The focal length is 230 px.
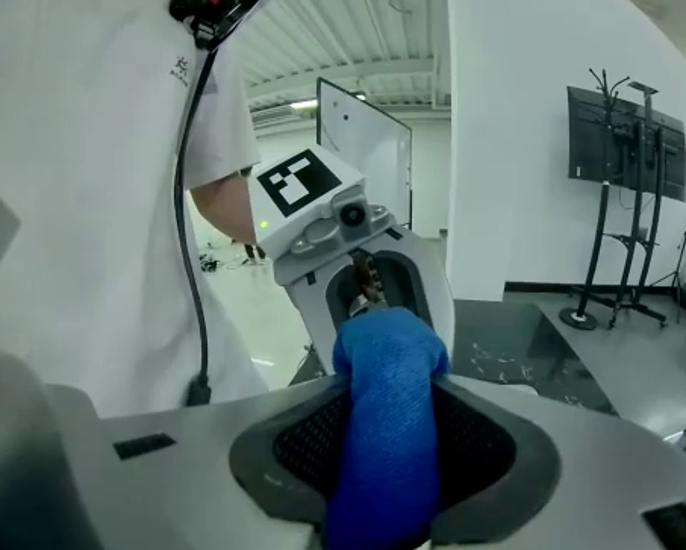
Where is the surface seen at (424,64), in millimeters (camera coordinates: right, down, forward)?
(864, -2598, 2059)

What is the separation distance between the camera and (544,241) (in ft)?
4.566

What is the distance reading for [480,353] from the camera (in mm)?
344

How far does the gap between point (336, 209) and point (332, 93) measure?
1.237 metres

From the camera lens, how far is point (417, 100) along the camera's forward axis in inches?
130.98

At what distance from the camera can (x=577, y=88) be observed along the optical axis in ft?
2.496

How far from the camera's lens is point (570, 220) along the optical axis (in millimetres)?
1234

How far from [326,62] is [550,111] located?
2.618 meters

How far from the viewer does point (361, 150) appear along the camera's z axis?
1.304 m

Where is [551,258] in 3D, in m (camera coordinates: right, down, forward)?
(1.717, -0.126, 1.409)

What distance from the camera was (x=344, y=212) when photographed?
168 millimetres

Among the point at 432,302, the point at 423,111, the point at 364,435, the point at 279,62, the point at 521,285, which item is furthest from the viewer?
the point at 423,111

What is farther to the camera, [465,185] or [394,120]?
[394,120]

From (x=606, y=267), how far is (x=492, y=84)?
197.6 cm

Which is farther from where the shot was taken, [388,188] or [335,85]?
[388,188]

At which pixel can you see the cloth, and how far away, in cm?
(388, 434), 7.9 cm

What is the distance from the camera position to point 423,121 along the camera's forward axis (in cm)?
324.3

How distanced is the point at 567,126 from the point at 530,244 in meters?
1.006
